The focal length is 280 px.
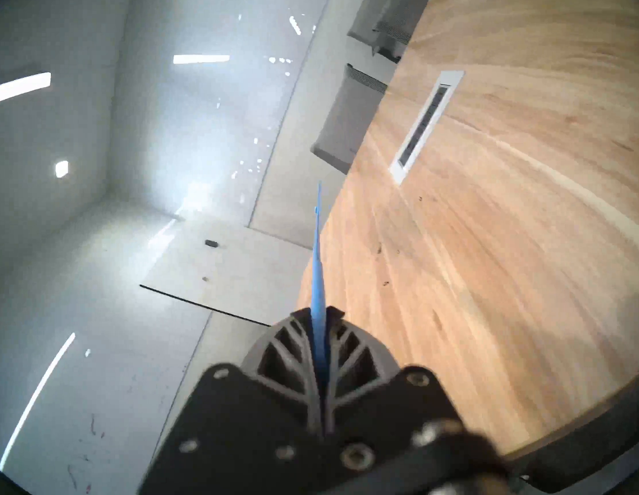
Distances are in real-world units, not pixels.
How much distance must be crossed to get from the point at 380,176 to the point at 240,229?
2.660 metres

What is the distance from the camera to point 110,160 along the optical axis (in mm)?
3033

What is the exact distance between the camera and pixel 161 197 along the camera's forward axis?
331.3cm

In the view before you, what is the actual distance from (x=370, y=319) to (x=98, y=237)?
324.5 cm

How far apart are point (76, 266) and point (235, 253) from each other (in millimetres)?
1507

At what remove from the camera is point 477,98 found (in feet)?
1.293

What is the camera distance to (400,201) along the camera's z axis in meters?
0.555

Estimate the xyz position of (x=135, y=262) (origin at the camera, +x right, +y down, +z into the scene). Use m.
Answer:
(-1.835, 0.158, 2.633)

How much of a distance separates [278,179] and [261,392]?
10.491 ft

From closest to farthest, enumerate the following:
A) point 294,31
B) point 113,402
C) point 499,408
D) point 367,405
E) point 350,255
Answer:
point 367,405 < point 499,408 < point 350,255 < point 113,402 < point 294,31

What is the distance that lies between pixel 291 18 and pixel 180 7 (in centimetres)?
107.8

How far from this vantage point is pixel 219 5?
2170mm

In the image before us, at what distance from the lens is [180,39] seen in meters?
2.331

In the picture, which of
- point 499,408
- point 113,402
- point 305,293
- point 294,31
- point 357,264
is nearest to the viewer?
point 499,408

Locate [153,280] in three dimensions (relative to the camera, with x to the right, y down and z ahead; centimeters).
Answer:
(-138.7, 27.8, 222.8)

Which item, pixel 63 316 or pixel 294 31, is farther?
pixel 294 31

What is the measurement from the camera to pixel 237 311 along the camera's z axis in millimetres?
2357

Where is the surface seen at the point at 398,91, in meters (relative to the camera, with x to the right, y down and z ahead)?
(0.254, -0.502, 0.848)

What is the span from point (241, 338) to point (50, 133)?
8.218 ft

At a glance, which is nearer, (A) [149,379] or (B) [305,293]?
(B) [305,293]

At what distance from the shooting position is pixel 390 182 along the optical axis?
2.128ft

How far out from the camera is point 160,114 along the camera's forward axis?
2.744 m

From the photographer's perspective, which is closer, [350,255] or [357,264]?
[357,264]
